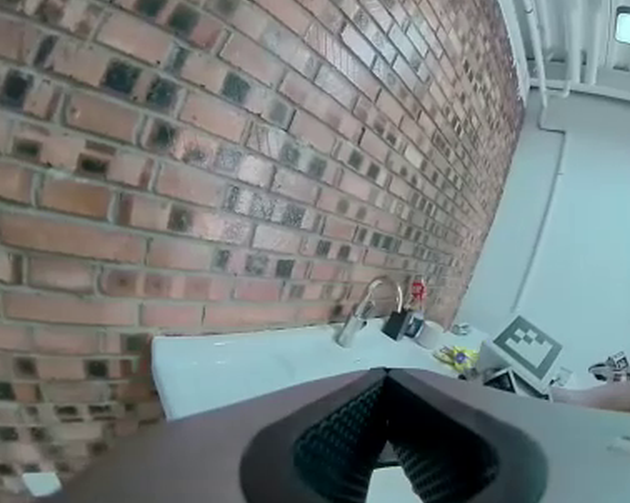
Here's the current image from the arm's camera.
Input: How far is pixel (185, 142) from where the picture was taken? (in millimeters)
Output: 399 mm
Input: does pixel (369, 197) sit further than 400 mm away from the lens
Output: Yep
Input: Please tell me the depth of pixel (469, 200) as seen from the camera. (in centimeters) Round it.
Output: 115 cm
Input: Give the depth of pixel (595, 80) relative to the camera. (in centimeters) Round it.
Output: 87 cm
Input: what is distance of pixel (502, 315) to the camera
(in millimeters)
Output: 1422 mm
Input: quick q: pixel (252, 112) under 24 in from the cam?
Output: Yep
